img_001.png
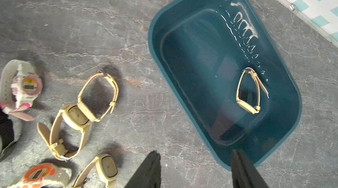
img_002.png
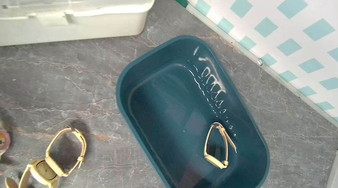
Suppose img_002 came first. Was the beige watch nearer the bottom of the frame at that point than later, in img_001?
yes
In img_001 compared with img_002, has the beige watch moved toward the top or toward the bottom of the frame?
toward the top
